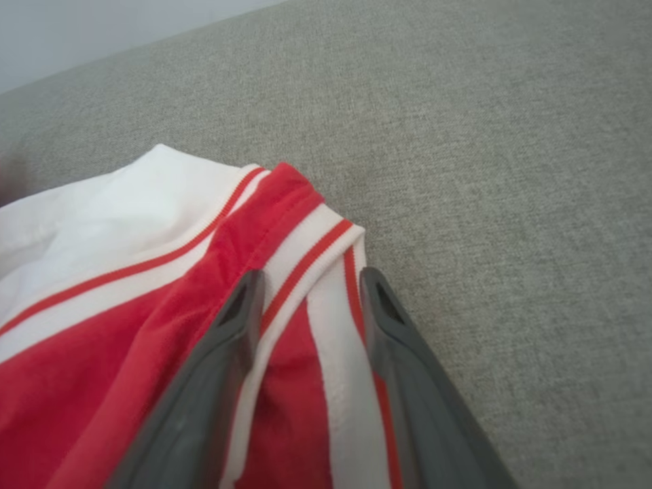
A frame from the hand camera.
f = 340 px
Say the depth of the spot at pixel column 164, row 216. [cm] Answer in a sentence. Relative to the camera, the spot at pixel column 164, row 216 sits at a depth of 13.9 cm.
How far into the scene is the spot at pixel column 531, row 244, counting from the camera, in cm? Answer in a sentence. The spot at pixel column 531, row 244 appears at a camera distance of 11.5 cm.
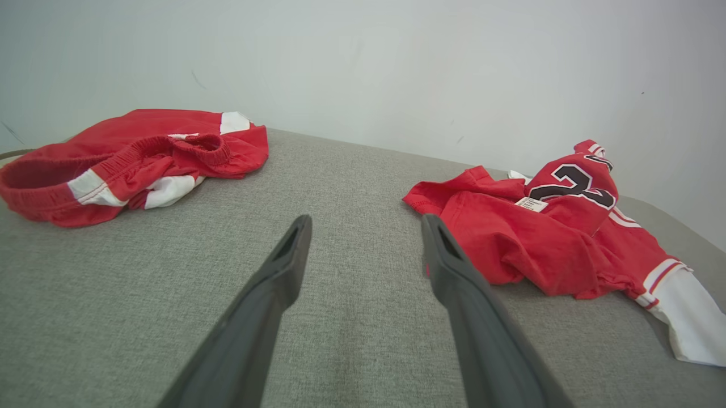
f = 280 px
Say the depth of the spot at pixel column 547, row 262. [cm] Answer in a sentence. Relative to the camera, the spot at pixel column 547, row 262 sits at a depth of 20.5 cm.
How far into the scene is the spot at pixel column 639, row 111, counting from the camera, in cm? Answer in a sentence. The spot at pixel column 639, row 111 appears at a camera distance of 59.4 cm.
